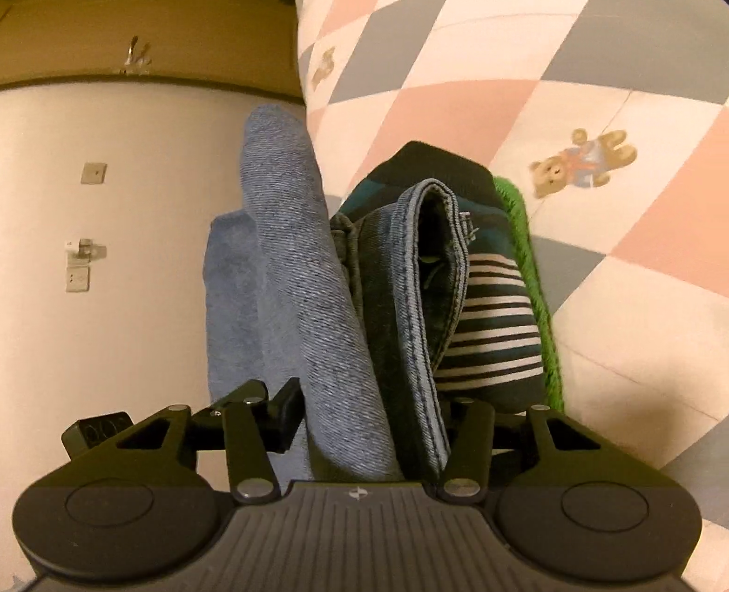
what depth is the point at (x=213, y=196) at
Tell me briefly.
About 118.0 cm from the camera.
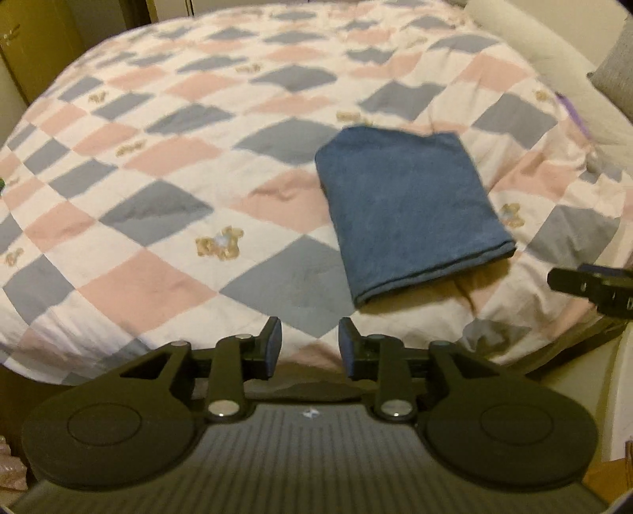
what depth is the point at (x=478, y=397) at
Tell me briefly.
About 6.0 cm from the camera.
